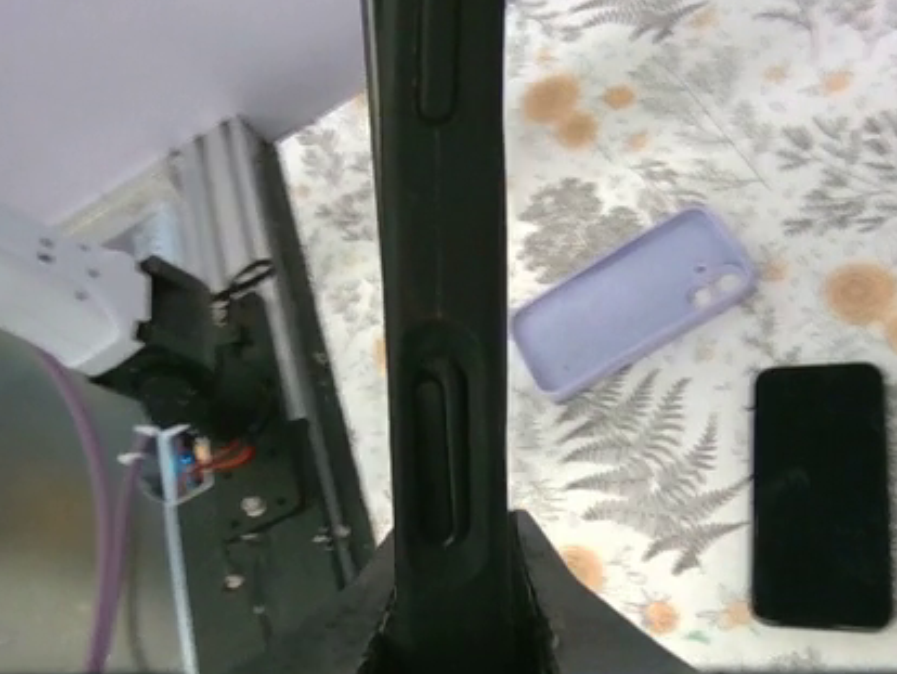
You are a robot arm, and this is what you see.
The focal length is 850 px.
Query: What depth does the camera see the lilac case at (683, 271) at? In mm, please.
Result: About 540 mm.
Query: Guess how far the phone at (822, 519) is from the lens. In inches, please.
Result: Looks like 17.8 in.
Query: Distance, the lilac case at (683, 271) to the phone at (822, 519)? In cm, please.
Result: 18.0 cm or so.
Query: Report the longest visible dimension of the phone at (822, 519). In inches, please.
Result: Roughly 5.7 in.
